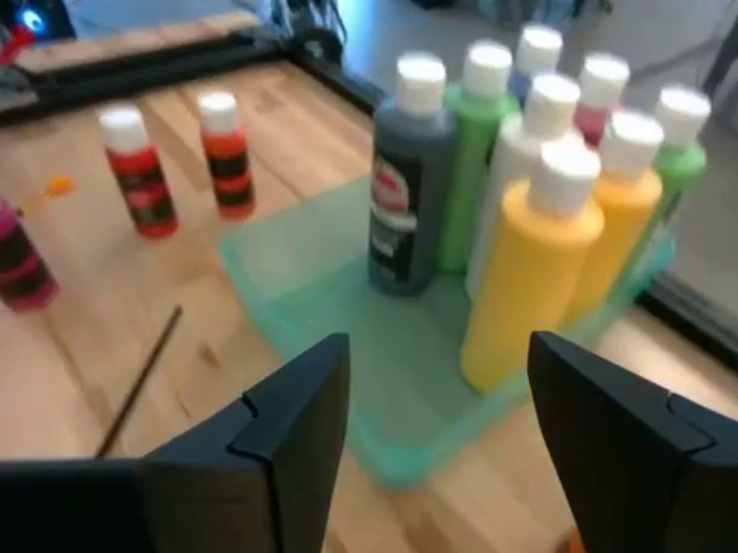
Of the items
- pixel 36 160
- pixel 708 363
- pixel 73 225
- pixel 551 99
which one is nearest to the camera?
pixel 551 99

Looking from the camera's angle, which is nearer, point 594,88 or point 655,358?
point 594,88

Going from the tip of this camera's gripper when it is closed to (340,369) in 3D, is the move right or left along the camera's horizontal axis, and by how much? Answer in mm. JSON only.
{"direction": "left", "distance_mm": 23}

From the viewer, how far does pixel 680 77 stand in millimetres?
2593

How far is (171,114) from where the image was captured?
54.3 cm

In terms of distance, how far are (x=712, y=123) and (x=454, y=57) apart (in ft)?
4.40

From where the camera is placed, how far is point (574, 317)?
0.966 ft

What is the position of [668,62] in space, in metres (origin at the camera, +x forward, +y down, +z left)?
(2.731, -1.238, -1.724)

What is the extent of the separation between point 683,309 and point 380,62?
8.141ft

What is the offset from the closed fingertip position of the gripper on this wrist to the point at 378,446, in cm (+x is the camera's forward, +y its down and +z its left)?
(12.1, 6.0, 1.3)

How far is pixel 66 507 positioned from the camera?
0.115 feet

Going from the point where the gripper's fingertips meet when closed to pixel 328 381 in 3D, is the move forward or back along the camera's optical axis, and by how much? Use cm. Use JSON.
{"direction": "back", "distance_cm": 2.5}

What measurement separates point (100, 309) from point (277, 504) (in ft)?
1.13

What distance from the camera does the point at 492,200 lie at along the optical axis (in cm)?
30.5

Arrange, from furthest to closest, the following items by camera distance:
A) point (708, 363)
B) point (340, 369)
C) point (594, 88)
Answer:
point (708, 363), point (594, 88), point (340, 369)

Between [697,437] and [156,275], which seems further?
[156,275]

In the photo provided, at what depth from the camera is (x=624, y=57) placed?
9.046ft

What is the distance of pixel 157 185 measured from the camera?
0.38 metres

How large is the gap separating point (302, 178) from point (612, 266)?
29.5 cm

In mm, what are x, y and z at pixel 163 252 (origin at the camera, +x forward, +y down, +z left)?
(399, -19, 159)

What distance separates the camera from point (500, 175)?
29.1cm

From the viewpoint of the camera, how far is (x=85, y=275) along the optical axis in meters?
0.38

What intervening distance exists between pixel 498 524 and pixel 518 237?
0.517 feet

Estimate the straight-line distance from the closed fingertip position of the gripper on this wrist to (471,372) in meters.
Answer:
0.21

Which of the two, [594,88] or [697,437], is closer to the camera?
[697,437]

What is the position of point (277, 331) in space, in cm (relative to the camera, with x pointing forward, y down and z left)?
(29.5, 3.2, 5.3)

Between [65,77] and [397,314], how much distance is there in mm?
464
